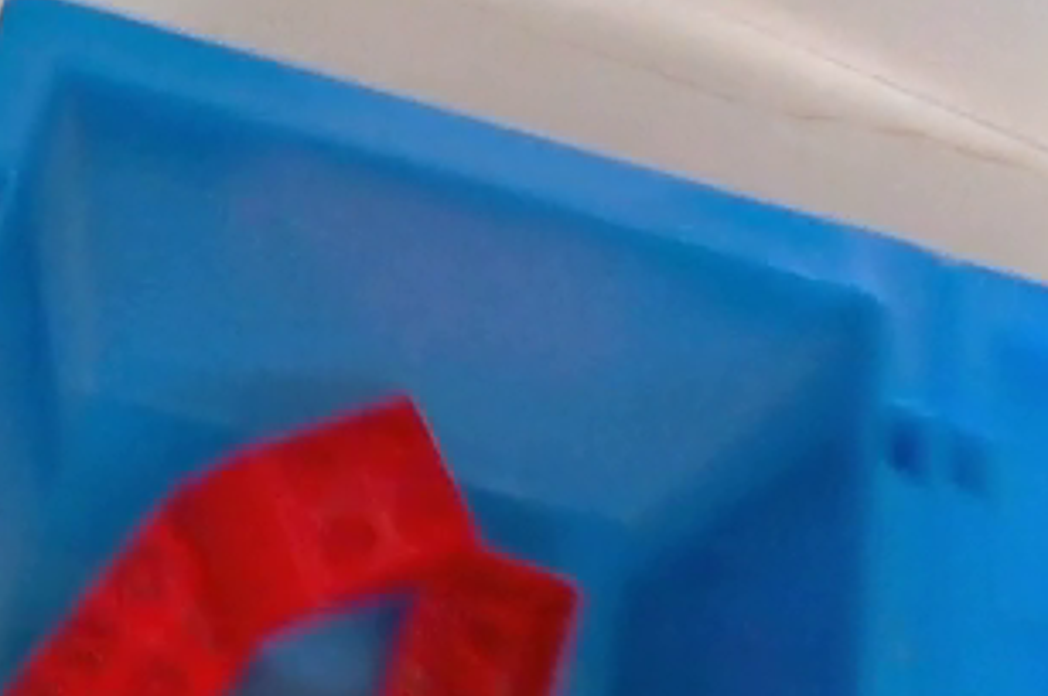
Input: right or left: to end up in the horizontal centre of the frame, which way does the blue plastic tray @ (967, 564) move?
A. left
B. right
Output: A
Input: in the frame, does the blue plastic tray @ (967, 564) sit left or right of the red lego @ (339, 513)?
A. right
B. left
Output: A
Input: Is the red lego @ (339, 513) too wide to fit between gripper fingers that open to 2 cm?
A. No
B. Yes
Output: B
